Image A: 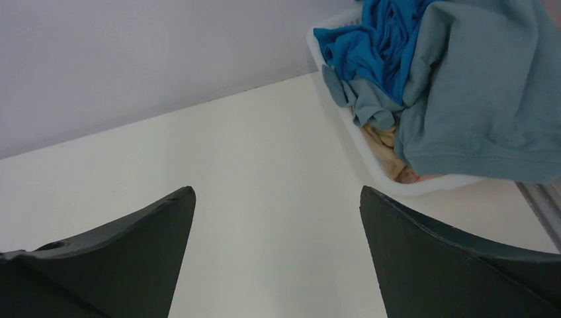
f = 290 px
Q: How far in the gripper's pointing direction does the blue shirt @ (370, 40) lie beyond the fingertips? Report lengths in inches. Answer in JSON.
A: {"estimate_in": 11.6}
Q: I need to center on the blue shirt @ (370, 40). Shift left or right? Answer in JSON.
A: {"estimate": "right"}
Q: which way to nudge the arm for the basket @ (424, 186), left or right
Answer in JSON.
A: {"estimate": "right"}
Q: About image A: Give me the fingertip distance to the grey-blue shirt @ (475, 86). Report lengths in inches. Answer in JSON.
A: {"estimate_in": 10.7}
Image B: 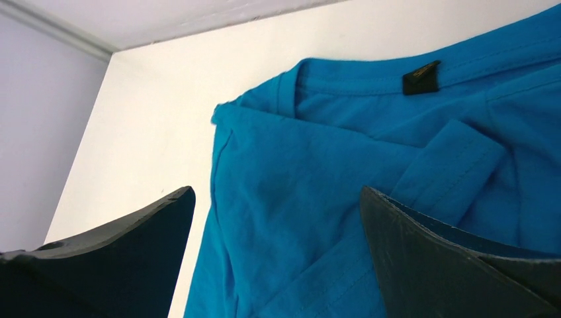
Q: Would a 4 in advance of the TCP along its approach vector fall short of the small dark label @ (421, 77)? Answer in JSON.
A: {"estimate": false}
